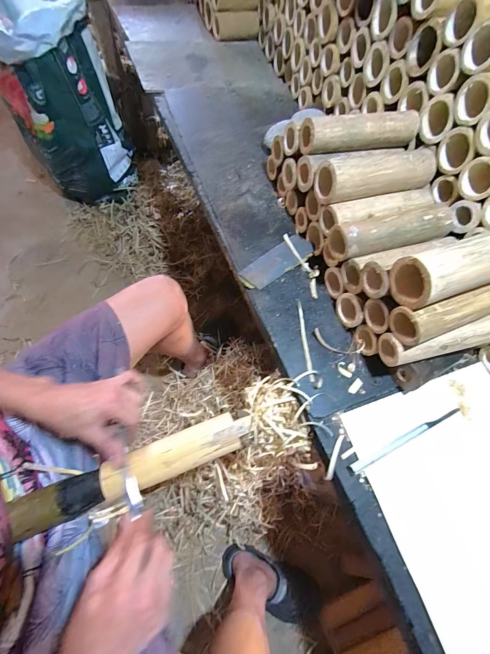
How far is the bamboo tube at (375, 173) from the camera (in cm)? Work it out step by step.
Edges: (313, 184), (436, 162)
Actual size: about 18.7 cm
Size in pixels = sqrt((436 - 313)^2 + (184 - 162)^2) = 125 px
Focal length: about 290 px
Distance from the camera = focal length * actual size / size in pixels = 290 * 18.7 / 125 = 43.4 cm
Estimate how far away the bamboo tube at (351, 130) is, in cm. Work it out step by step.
Edges: (298, 136), (419, 127)
Actual size: about 18.6 cm
Size in pixels = sqrt((419 - 298)^2 + (136 - 127)^2) = 121 px
Distance from the camera = focal length * actual size / size in pixels = 290 * 18.6 / 121 = 44.6 cm
